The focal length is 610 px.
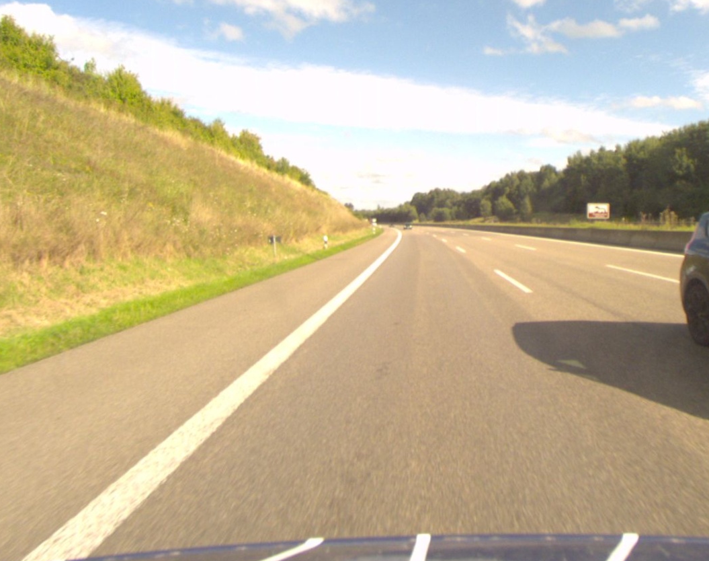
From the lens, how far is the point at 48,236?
15.2 metres

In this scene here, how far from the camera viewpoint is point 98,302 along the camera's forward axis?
48.3ft

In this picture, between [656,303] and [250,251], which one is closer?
[656,303]

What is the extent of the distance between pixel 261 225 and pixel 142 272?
15702 millimetres

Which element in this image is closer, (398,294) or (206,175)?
(398,294)

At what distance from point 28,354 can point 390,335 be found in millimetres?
4730

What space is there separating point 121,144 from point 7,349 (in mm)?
27442

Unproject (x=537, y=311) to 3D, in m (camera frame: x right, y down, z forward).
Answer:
(3.30, 0.53, 10.57)

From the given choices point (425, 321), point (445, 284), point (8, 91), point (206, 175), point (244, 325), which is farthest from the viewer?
point (206, 175)

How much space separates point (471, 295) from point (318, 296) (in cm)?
353

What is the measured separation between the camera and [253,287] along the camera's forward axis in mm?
17015

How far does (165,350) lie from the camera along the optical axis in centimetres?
888

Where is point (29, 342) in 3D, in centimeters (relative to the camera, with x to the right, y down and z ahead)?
(-455, 84, 948)

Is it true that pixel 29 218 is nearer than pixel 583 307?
No

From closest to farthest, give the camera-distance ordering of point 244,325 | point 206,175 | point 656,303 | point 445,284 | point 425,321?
point 656,303, point 425,321, point 244,325, point 445,284, point 206,175

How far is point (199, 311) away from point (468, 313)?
17.9 ft

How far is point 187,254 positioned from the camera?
896 inches

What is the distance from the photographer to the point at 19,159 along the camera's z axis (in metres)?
21.3

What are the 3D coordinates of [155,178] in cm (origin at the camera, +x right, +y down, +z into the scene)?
(-989, -530, 3237)

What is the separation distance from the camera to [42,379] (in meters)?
7.66

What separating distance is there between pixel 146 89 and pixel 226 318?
181ft

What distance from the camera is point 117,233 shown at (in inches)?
718

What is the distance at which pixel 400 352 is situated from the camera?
7.91 meters
